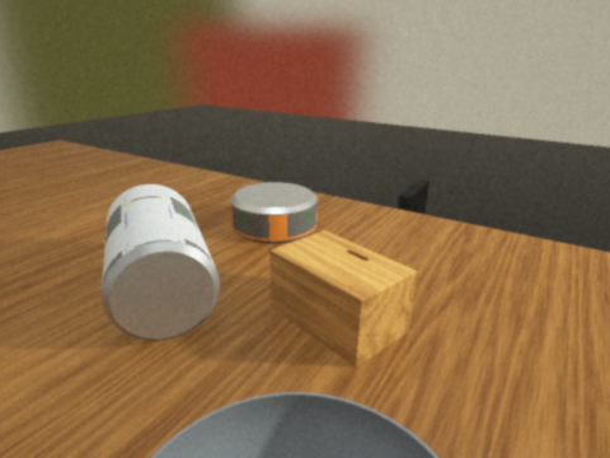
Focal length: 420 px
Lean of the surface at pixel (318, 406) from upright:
10°
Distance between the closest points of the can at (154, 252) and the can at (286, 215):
1.8 inches
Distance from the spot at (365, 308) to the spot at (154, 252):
4.7 inches
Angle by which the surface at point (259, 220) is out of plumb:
0°
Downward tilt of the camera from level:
23°
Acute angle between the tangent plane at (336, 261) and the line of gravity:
90°
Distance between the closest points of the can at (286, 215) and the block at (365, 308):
2.9 inches
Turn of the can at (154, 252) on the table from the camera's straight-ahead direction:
23°
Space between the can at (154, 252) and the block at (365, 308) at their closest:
1.4 inches
